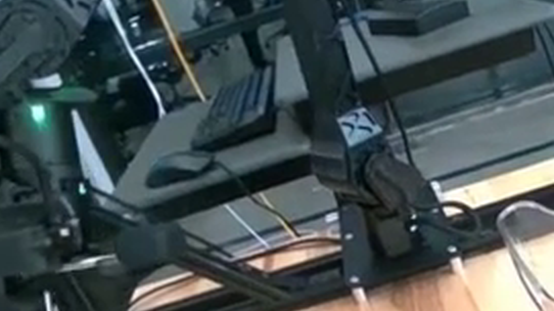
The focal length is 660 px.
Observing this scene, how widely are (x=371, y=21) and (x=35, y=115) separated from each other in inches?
32.72

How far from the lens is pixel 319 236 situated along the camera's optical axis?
83.6 cm

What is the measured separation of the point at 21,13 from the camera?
0.488 metres

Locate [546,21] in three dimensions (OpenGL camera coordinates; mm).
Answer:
(410, 203, -983)

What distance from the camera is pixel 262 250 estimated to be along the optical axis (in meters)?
0.862

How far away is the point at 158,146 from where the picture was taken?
1322 mm

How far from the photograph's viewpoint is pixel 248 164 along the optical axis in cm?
105.6

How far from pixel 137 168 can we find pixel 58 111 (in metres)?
0.725

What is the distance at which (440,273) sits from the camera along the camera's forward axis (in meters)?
0.664

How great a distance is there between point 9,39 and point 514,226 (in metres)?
0.480

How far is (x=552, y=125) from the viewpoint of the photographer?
315.4cm

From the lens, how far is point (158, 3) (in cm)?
371.9

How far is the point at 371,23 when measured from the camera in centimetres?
122.4

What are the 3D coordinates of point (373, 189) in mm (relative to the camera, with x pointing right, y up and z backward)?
(100, -35, -672)

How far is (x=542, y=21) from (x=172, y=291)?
0.667 meters

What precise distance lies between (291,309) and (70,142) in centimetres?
30.7

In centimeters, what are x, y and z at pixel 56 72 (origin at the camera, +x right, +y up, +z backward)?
(-15.8, 5.8, -51.3)
